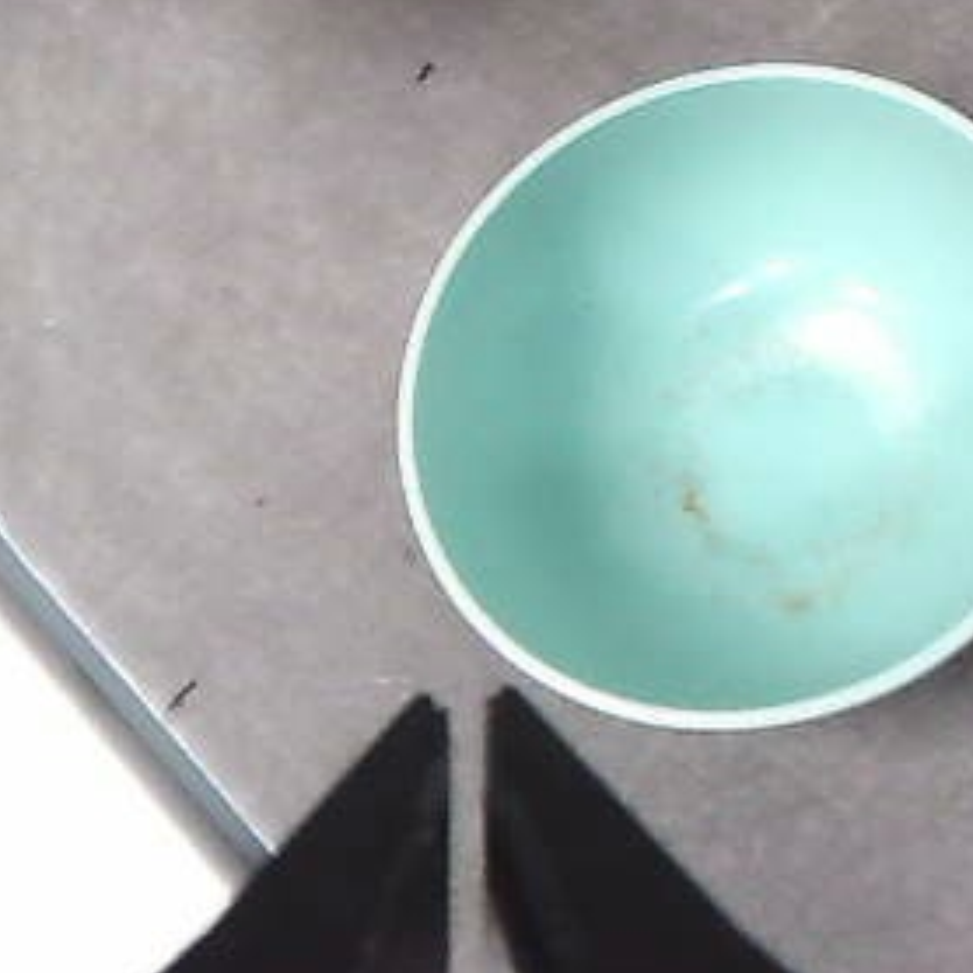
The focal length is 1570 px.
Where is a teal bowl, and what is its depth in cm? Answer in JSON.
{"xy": [754, 372], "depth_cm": 32.4}
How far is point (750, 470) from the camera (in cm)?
31.9
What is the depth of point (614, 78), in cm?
36.5
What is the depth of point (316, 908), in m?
0.088
